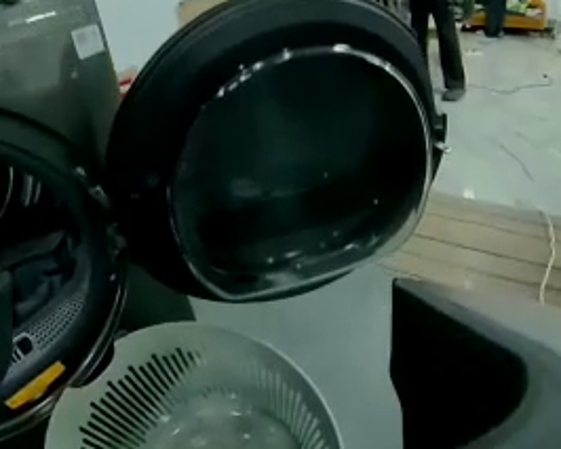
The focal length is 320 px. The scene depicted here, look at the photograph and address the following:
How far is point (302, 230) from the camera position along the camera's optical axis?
440mm

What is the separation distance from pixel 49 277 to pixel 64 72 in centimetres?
36.2

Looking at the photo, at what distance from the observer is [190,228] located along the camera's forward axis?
1.155 feet

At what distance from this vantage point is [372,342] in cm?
73.0

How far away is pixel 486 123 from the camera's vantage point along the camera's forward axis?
2061mm

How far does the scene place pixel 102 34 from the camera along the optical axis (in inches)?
11.14

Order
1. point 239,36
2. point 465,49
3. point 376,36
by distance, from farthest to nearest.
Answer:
point 465,49 > point 376,36 > point 239,36

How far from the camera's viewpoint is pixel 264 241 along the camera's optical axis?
1.384 feet

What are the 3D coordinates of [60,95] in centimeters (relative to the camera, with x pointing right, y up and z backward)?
(-23.2, 12.8, -26.4)

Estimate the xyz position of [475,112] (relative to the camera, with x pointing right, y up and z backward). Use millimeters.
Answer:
(1479, 728, -2190)

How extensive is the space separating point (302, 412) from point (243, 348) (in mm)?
121

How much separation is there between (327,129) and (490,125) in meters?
2.246

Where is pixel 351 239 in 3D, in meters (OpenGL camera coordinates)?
(0.101, -0.022, -0.477)

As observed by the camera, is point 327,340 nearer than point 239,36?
No

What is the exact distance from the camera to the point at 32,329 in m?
0.385

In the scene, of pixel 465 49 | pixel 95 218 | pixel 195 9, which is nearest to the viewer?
pixel 95 218

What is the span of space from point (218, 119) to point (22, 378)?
446mm

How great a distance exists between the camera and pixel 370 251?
47.0cm

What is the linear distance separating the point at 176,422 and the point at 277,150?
55.8cm

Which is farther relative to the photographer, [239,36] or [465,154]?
[465,154]

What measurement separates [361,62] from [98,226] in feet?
1.253

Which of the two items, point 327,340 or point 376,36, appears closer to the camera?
point 376,36

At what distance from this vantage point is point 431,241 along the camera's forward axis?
1080mm
